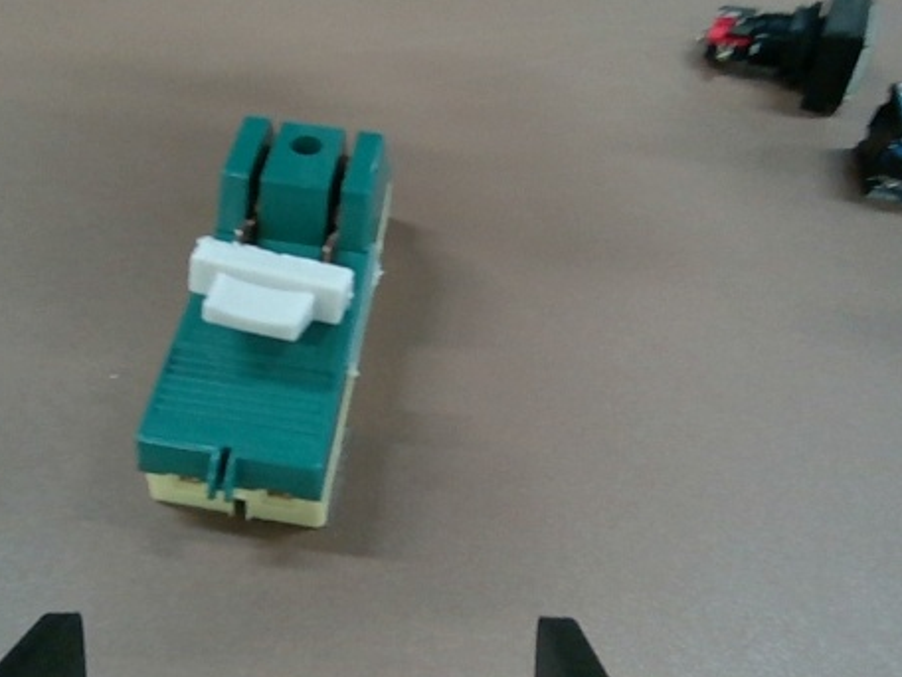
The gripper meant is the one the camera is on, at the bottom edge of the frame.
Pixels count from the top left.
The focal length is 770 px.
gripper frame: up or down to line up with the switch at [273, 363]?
Up.

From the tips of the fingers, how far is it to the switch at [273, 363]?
Roughly 6.7 cm.

